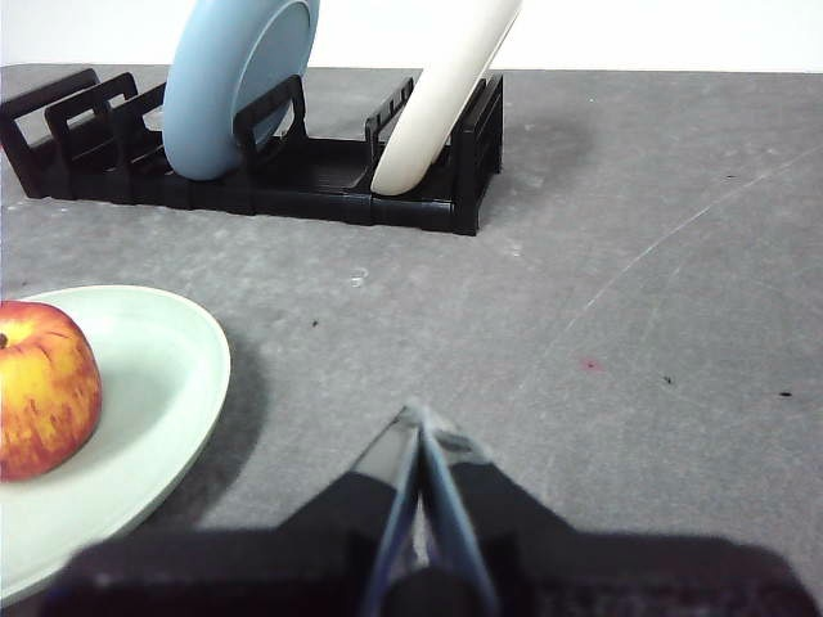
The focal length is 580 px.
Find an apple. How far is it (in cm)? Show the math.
Location: (43, 387)
Endpoints: (51, 305), (51, 469)
Span in pixels = 469 − 305 = 164 px
True span ≈ 7.2 cm
Depth = focal length × true span / span in pixels = 580 × 7.2 / 164 = 25.5 cm
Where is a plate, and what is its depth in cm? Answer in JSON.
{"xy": [154, 387], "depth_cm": 30.8}
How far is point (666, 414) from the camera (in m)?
0.271
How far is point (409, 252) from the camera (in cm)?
39.9
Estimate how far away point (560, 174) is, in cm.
47.9
